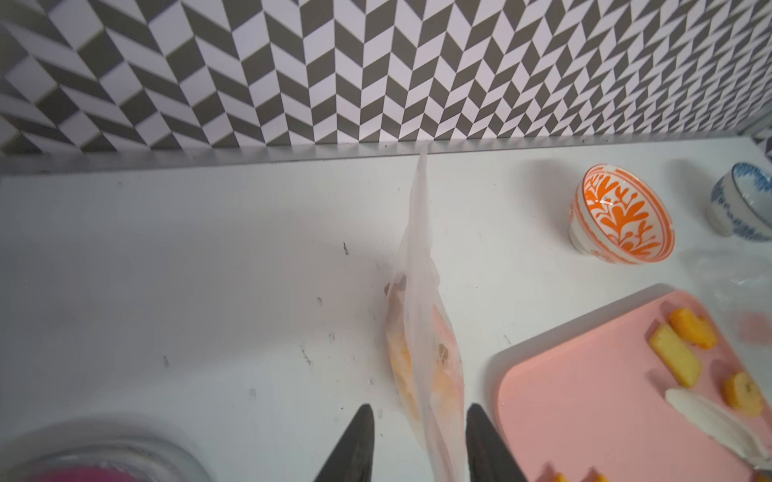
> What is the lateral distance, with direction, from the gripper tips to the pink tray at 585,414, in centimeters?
16.2 centimeters to the right.
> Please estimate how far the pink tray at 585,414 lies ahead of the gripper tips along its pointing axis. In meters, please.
Approximately 0.100 meters.
